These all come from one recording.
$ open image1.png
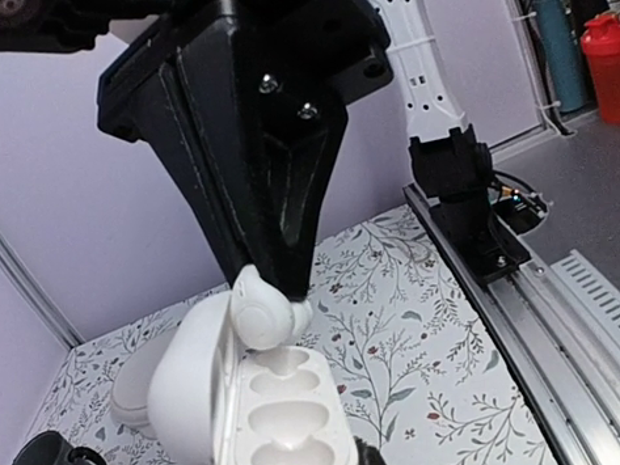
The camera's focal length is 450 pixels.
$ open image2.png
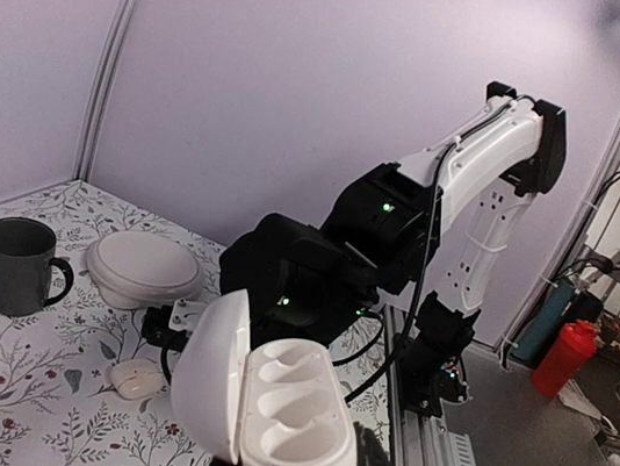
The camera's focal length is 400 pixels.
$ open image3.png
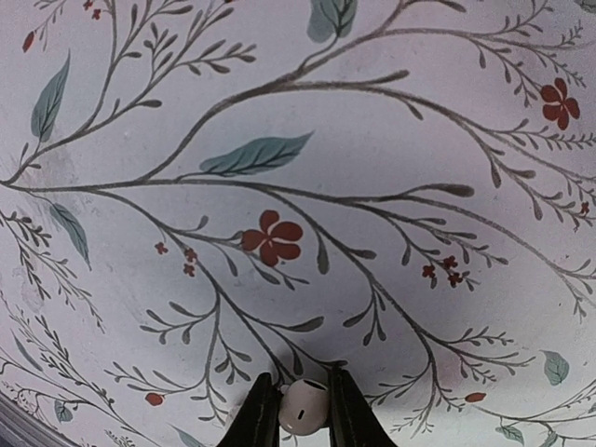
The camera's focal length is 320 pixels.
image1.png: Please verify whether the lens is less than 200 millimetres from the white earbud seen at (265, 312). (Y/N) Y
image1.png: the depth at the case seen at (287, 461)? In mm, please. 71 millimetres
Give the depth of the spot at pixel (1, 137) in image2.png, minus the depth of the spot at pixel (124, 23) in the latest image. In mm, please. 448 millimetres
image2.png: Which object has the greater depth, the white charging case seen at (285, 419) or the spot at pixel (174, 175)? The spot at pixel (174, 175)
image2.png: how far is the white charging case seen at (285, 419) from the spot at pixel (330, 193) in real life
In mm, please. 678 millimetres
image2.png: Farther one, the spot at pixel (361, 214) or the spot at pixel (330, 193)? The spot at pixel (330, 193)
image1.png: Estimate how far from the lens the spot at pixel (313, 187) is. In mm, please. 144 millimetres
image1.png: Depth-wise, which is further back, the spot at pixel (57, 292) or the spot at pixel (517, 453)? The spot at pixel (57, 292)
